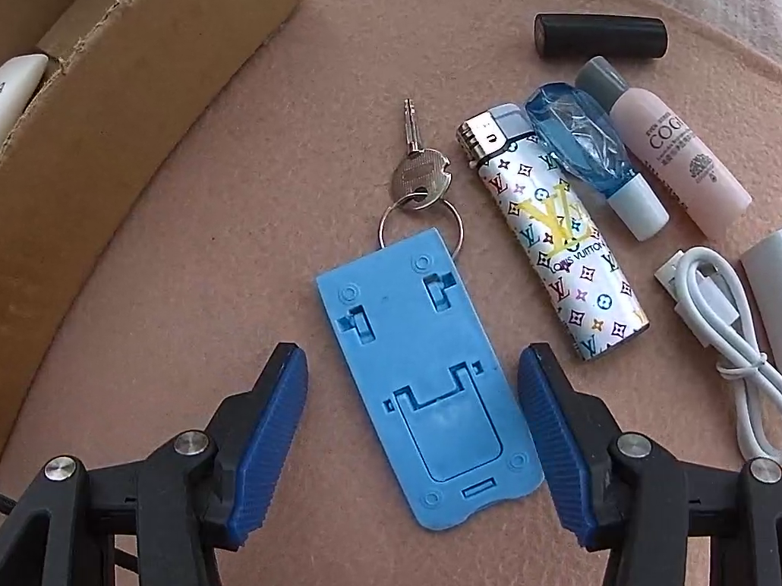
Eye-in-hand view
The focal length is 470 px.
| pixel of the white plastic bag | not in the image |
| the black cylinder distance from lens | 153 millimeters |
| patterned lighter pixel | (x=552, y=240) |
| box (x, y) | (x=52, y=176) |
